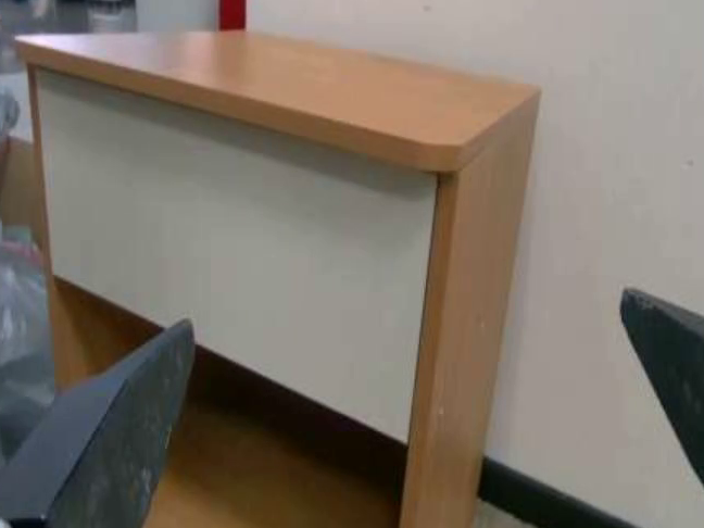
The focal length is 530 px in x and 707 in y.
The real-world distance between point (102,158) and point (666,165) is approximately 56.8 cm.
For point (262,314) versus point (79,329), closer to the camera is point (262,314).
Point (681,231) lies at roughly 57.7 cm from the camera.
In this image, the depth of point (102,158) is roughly 45.1 cm.
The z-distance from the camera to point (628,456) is 67.1 cm.
